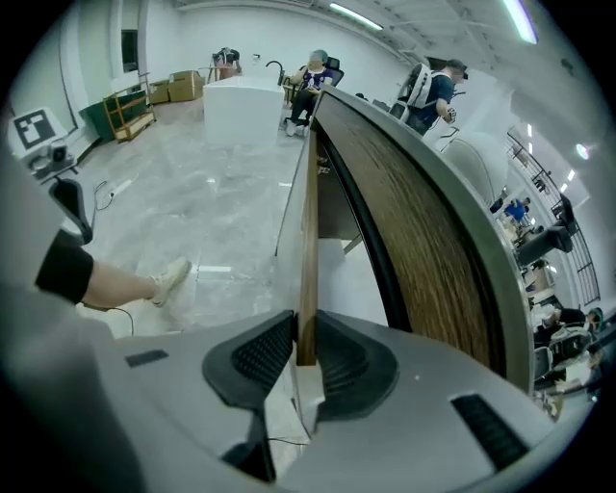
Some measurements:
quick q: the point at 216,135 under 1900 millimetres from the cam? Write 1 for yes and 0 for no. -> 1
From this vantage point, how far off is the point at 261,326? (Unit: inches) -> 3.0 inches.
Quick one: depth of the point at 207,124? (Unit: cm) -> 101.3 centimetres.
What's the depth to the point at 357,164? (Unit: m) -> 0.136 metres.
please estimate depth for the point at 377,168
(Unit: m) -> 0.118 metres.
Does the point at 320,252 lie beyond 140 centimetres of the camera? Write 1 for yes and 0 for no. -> 0
